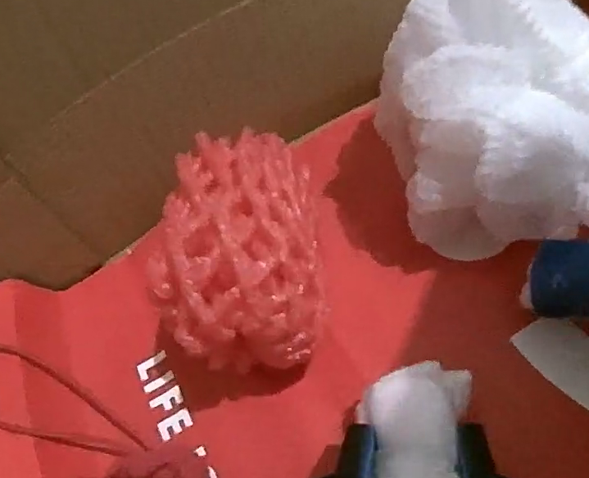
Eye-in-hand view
Query: Quick one: depth of the surface at (499,312) (meters)? Answer in a sentence.
Result: The surface at (499,312) is at a depth of 0.139 metres.
Query: Quick one: depth of the surface at (509,424) (meters)? Answer in a sentence.
Result: The surface at (509,424) is at a depth of 0.119 metres.
Query: Quick one: depth of the surface at (541,249) (meters)? Answer in a sentence.
Result: The surface at (541,249) is at a depth of 0.125 metres.
Query: Quick one: depth of the surface at (580,263) (meters)? Answer in a sentence.
Result: The surface at (580,263) is at a depth of 0.115 metres.
Query: Quick one: depth of the surface at (173,102) (meters)? Answer in a sentence.
Result: The surface at (173,102) is at a depth of 0.174 metres.
Query: Quick one: depth of the surface at (469,143) (meters)? Answer in a sentence.
Result: The surface at (469,143) is at a depth of 0.118 metres.
Query: Estimate the camera's range to the surface at (450,221). Give it in meters. Answer in a sentence.
Result: The camera sees the surface at (450,221) at a depth of 0.139 metres.
